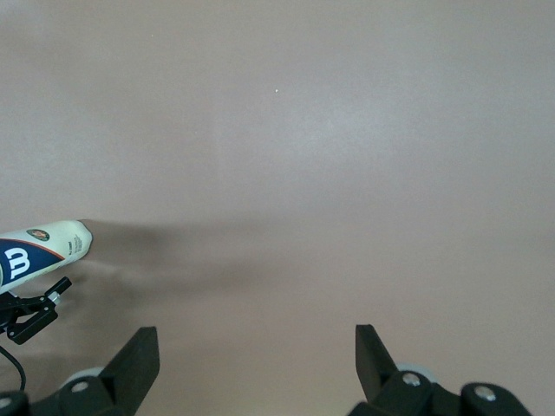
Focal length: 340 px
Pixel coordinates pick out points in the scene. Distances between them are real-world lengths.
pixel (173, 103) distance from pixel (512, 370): 78.5cm.
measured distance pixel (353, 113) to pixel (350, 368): 46.3cm.
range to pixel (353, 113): 57.1cm.
